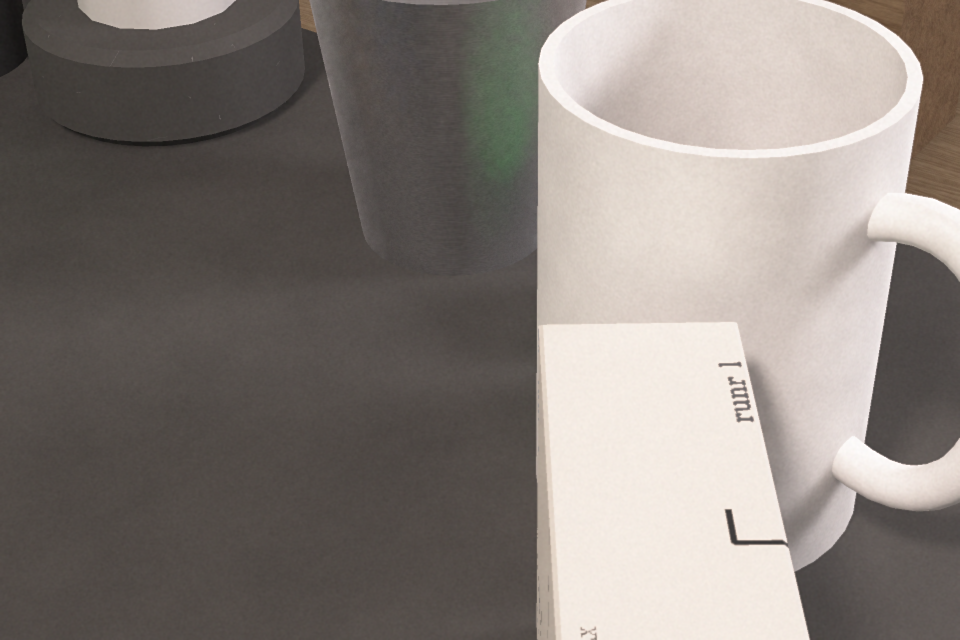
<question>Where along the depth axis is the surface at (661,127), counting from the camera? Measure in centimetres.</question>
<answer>37.6 centimetres</answer>
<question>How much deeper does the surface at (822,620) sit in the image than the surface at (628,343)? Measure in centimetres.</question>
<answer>5.4 centimetres</answer>
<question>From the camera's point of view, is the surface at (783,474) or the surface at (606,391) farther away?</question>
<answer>The surface at (783,474)</answer>
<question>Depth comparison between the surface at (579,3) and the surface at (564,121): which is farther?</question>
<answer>The surface at (579,3)</answer>
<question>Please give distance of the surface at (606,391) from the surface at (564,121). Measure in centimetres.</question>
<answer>5.9 centimetres</answer>
